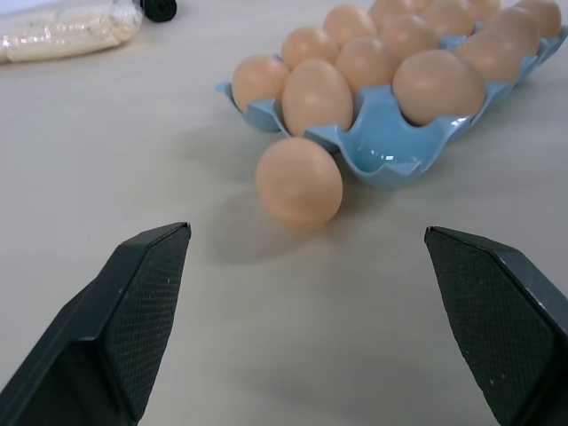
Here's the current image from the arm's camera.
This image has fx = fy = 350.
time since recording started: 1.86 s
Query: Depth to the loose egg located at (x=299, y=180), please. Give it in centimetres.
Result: 15.5
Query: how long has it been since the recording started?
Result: 1.86 s
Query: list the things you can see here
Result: brown eggs, blue egg tray, two dark gripper fingers, pale wrapped-looking item, small black object, pale surface
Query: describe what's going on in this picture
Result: a blue tray of brown eggs sits on a pale surface, with one egg lying outside it near an empty spot in the tray. two dark, textured gripper fingers reach in from the left and right edges. a pale, wrapped-looking item and something black are partly visible at the top left.
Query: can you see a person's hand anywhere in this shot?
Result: no, there's no hand in view.
